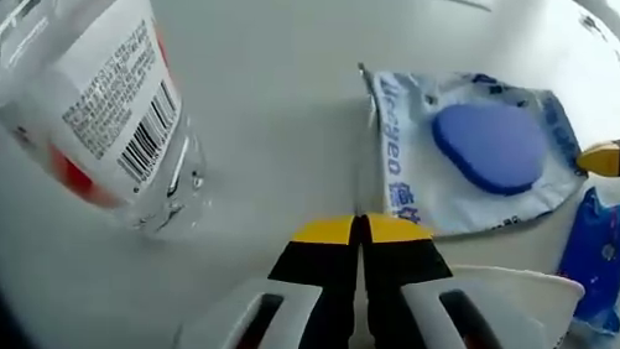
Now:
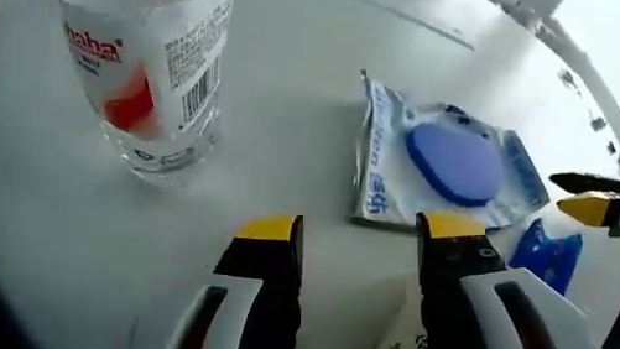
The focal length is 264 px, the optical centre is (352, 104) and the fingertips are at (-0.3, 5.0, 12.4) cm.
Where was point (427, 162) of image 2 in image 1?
[458, 152]
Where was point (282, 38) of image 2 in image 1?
[274, 44]
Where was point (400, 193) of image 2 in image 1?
[432, 199]
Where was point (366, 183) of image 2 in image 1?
[386, 198]
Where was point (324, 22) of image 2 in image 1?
[320, 15]
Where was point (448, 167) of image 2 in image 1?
[484, 153]
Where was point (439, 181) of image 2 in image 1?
[475, 172]
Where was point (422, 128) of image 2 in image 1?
[448, 111]
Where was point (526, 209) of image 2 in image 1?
[575, 182]
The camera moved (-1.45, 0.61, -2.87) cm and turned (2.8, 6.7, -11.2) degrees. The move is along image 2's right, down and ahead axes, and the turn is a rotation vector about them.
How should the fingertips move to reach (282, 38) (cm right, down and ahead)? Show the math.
Same point in image 1: (274, 44)
Lens distortion: small
Without the rotation = (274, 44) rotated by (-2.8, -6.7, 11.2) degrees = (253, 38)
Shift in x = 253 - 282 = -29 px
Pixels from centre = 253 - 352 = -99 px
Depth = (focal length · move right - pixels from centre · move ahead) / shift = (264 · (-1.45) - (-99) · (-2.87)) / (-29) = (-382.8 - 284.13) / (-29) = -666.93 / (-29) = 23.0 cm
Right of the camera ≈ -6.4 cm
Down from the camera ≈ -6.0 cm
From the fingertips = (right, down, depth) - fingertips = (-6.4, -6.0, 23.0) - (-0.3, 5.0, 12.4) = (-6.1, -11.0, 10.6) cm
Would the fingertips close on that exact spot? no
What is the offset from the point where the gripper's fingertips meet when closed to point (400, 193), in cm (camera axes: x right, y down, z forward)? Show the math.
Same point in image 1: (432, 199)
Lens distortion: small
Without the rotation = (432, 199) rotated by (-2.8, -6.7, 11.2) degrees = (380, 222)
Shift in y = 222 - 193 = 29 px
Pixels from centre = 222 - 104 = 118 px
Depth = (focal length · move down - pixels from centre · move ahead) / shift = (264 · 0.61 - 118 · (-2.87)) / 29 = (161.04 - (-338.66)) / 29 = 499.7 / 29 = 17.2 cm
Right of the camera ≈ 3.3 cm
Down from the camera ≈ 6.1 cm
From the fingertips = (right, down, depth) - fingertips = (3.3, 6.1, 17.2) - (-0.3, 5.0, 12.4) = (3.6, 1.1, 4.8) cm
Would the fingertips close on that exact spot? no
